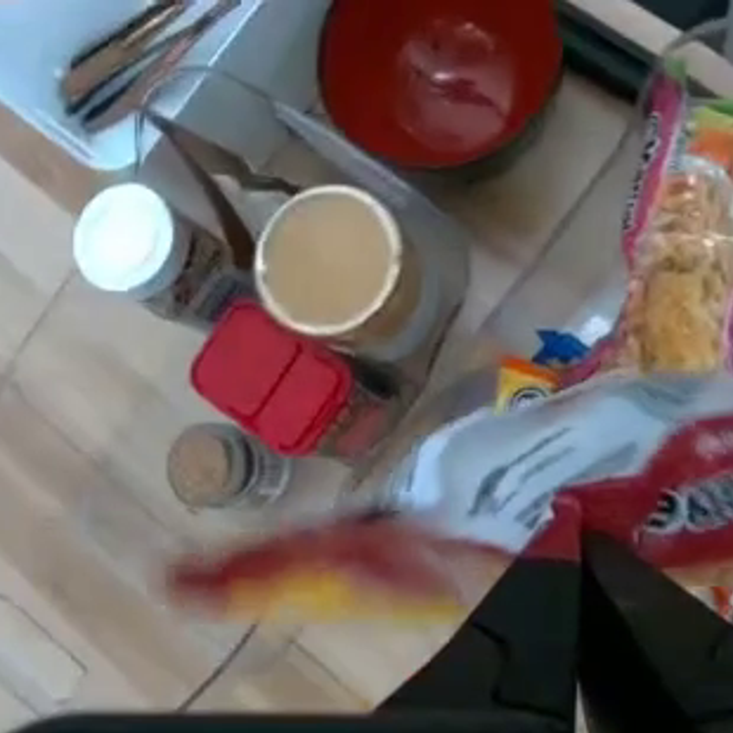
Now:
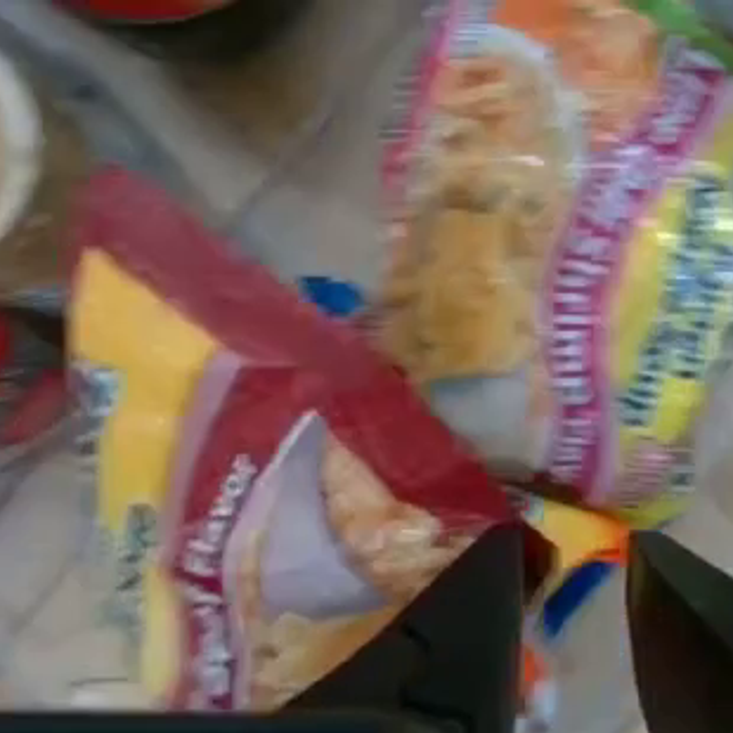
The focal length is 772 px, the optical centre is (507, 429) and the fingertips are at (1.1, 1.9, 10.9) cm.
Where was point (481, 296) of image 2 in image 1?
[688, 325]
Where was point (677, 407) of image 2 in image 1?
out of view
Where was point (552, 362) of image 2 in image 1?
out of view
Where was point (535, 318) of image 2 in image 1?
[723, 339]
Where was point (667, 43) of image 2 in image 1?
out of view
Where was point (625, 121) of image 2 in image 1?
out of view
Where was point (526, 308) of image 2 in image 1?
[717, 333]
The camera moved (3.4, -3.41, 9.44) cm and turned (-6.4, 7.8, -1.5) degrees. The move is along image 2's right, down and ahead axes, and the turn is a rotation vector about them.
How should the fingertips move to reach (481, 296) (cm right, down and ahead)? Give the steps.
In image 1: (688, 325)
Lens distortion: small
Without the rotation = (688, 325) rotated by (6.4, -7.8, 1.5) degrees = (586, 242)
Parallax in x = 586 − 481 = 105 px
Pixels from centre = 586 − 507 = 79 px
Depth = (focal length × move right − pixels from centre × move ahead) ÷ parallax = (772 × 3.4 − 79 × 9.44) ÷ 105 = (2624.8 − 745.76) ÷ 105 = 1879.04 ÷ 105 = 17.9 cm
Right of the camera = (x − centre x) × depth ÷ focal length = (481 − 507) × 17.9 ÷ 772 = -0.6 cm
Down from the camera = (y − centre y) × depth ÷ focal length = (296 − 429) × 17.9 ÷ 772 = -3.1 cm
From the fingertips = (right, down, depth) − fingertips = (-0.6, -3.1, 17.9) − (1.1, 1.9, 10.9) = (-1.7, -5.0, 7.0) cm
Would the fingertips close on that exact spot? no
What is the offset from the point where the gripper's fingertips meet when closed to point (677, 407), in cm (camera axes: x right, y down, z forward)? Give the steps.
In image 1: out of view, so can't triangulate
Estimated depth ≈ 19.4 cm
Right of the camera = (x − centre x) × depth ÷ focal length = (677 − 507) × 19.4 ÷ 772 = 4.3 cm
Down from the camera = (y − centre y) × depth ÷ focal length = (407 − 429) × 19.4 ÷ 772 = -0.6 cm
From the fingertips = (right, down, depth) − fingertips = (4.3, -0.6, 19.4) − (1.1, 1.9, 10.9) = (3.2, -2.5, 8.5) cm
Would the fingertips close on that exact spot? no
